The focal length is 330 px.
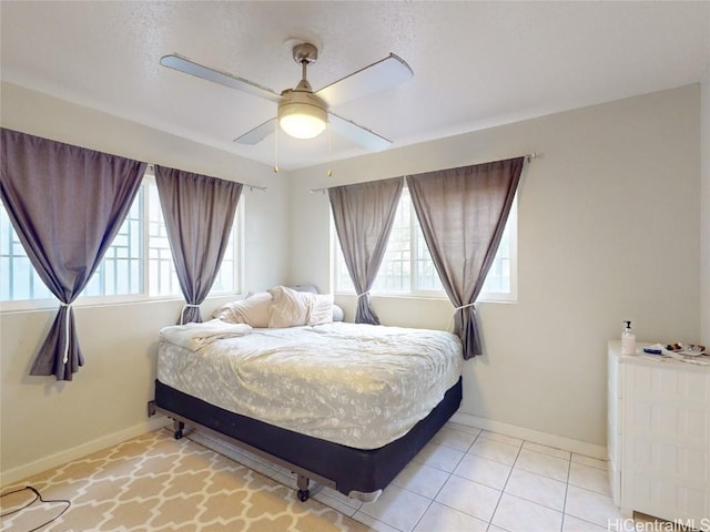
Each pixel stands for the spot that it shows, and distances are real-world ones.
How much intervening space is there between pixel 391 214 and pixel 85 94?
2.58 metres

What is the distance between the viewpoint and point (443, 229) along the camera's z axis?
120 inches

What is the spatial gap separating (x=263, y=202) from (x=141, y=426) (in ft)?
8.22

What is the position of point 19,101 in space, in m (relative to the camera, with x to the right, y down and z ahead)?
(-2.26, -1.11, 2.24)

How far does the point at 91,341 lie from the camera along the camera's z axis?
257cm

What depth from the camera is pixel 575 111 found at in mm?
2553

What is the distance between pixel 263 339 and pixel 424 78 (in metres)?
2.22

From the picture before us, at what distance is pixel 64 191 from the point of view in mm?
2404

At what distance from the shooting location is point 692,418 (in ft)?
5.71

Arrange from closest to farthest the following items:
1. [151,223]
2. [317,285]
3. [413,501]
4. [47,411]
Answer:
[413,501] → [47,411] → [151,223] → [317,285]

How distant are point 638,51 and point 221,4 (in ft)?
7.33

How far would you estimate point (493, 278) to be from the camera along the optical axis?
298 centimetres

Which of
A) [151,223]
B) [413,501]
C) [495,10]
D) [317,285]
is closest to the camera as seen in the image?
[495,10]

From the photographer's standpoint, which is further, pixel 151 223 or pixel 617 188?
pixel 151 223

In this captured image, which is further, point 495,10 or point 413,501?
point 413,501

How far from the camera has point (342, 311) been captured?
3.73 metres

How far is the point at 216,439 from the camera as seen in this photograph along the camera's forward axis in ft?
8.68

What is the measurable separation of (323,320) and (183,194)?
179 cm

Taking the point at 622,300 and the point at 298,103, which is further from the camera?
the point at 622,300

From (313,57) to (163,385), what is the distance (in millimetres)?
2727

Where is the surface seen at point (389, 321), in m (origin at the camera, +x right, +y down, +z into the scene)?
(0.36, 0.58, 3.43)

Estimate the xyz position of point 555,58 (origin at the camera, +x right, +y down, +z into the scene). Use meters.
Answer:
(1.16, -1.21, 1.93)

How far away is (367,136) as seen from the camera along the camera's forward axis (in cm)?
220
